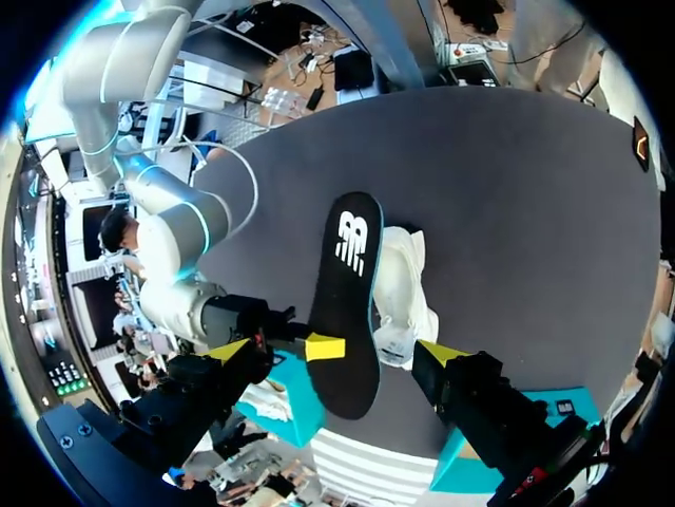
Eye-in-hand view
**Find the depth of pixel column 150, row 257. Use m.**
0.25

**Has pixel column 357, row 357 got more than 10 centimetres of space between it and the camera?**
yes

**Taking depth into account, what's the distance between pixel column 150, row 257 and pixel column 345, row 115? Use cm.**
48

